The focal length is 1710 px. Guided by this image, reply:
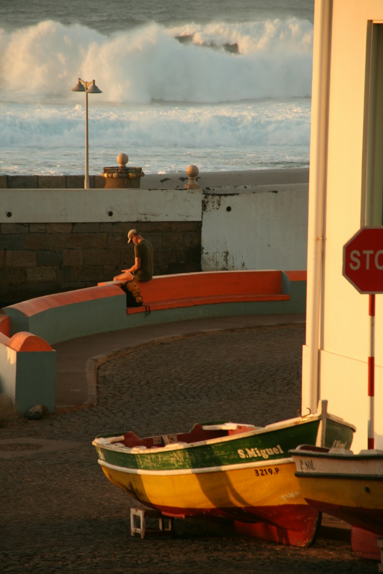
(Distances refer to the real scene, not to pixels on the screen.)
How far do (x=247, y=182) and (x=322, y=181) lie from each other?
4803cm

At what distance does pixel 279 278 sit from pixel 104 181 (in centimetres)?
1824

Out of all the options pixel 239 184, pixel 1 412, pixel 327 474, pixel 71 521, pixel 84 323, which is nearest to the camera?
pixel 327 474

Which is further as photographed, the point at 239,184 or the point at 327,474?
the point at 239,184

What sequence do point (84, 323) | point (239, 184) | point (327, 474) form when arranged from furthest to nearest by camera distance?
1. point (239, 184)
2. point (84, 323)
3. point (327, 474)

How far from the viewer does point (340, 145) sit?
1471cm

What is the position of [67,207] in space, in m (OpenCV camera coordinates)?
(-3.33, -2.14, 45.94)

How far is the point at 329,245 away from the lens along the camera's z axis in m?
15.0

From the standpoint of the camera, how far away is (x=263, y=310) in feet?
116

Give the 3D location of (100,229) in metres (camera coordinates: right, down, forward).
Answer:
(-2.49, -1.57, 46.81)

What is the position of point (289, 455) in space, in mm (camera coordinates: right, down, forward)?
(625, 1080, 10953)

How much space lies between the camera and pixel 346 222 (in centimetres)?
1458

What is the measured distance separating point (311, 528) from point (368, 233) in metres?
2.02

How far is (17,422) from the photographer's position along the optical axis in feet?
63.3

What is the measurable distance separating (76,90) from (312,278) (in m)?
39.6

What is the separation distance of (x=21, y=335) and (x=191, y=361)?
6.17 m

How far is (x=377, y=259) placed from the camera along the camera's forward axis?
11641 millimetres

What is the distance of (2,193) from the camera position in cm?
4484

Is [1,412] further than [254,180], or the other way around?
[254,180]

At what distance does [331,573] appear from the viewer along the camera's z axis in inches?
412

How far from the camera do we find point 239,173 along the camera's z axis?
6247cm

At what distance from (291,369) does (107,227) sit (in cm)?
2269

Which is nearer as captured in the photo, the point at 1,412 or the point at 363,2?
the point at 363,2
